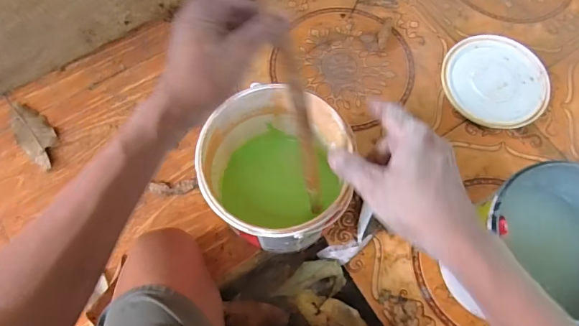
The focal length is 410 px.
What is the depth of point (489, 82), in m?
0.709
